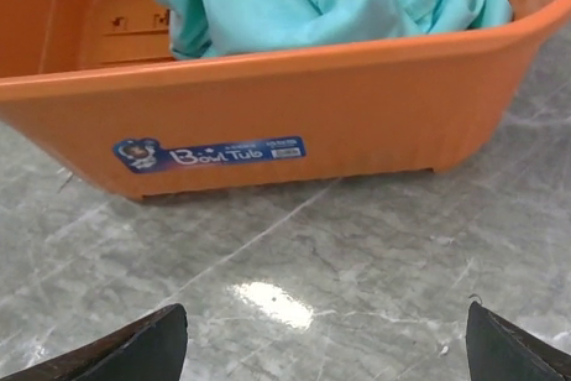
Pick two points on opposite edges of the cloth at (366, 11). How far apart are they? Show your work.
Real span ≈ 25.1 cm
Endpoints: (171, 11), (511, 11)
Apparent span = 511 - 171 = 340 px
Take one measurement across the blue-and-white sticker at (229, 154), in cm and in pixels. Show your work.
Real span ≈ 12.0 cm
Endpoints: (116, 156), (305, 153)
Apparent span = sqrt((305 - 116)^2 + (156 - 153)^2) = 189 px
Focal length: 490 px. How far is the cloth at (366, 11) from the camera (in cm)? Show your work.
Depth = focal length * real span / apparent span = 490 * 25.1 / 340 = 36.2 cm
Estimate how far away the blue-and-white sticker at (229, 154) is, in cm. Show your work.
Depth = focal length * real span / apparent span = 490 * 12.0 / 189 = 31.1 cm
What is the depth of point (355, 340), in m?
0.349
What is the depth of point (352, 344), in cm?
34.8
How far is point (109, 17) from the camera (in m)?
0.433
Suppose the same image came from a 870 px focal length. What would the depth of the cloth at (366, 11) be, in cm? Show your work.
Depth = focal length * real span / apparent span = 870 * 25.1 / 340 = 64.2 cm
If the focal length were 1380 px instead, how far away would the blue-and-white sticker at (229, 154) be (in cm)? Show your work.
Depth = focal length * real span / apparent span = 1380 * 12.0 / 189 = 87.6 cm
